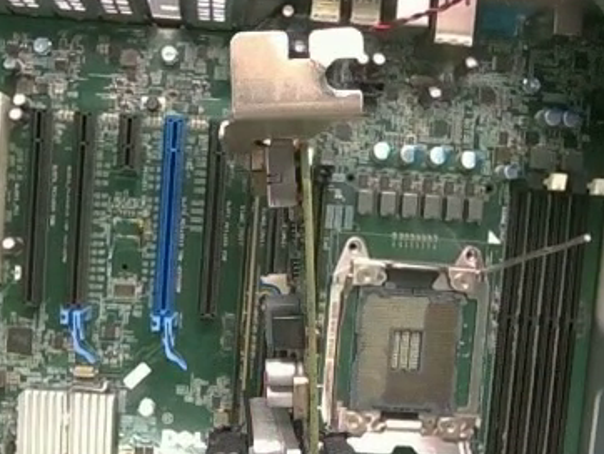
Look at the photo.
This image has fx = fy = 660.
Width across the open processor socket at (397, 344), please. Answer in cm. That'd be about 7.5 centimetres.
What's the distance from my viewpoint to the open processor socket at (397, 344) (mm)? It's 310 millimetres away.
